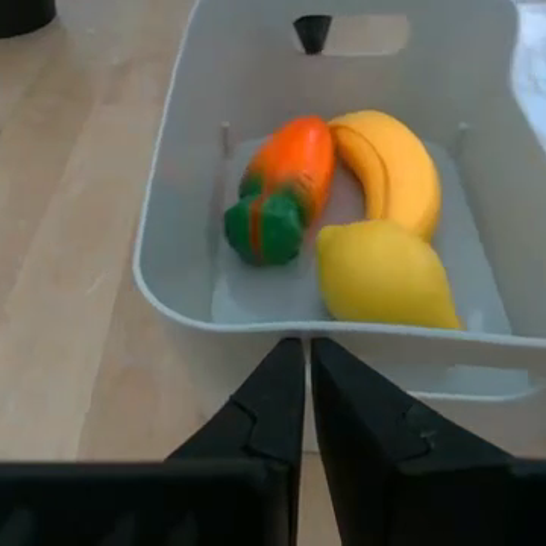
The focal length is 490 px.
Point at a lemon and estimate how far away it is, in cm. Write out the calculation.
Pixel: (384, 282)
Edges: (317, 274), (445, 274)
Size in pixels = 445 - 317 = 128 px
Actual size ≈ 4.5 cm
Depth = focal length · actual size / size in pixels = 490 · 4.5 / 128 = 17.2 cm
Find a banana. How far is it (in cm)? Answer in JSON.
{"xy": [384, 153], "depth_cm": 21.9}
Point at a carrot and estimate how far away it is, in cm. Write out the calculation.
Pixel: (285, 181)
Edges: (246, 171), (322, 209)
Size in pixels = √((322 - 246)² + (209 - 171)²) = 85 px
Actual size ≈ 3.7 cm
Depth = focal length · actual size / size in pixels = 490 · 3.7 / 85 = 21.3 cm
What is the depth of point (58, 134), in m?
0.29
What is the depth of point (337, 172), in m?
0.25
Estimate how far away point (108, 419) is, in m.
0.18
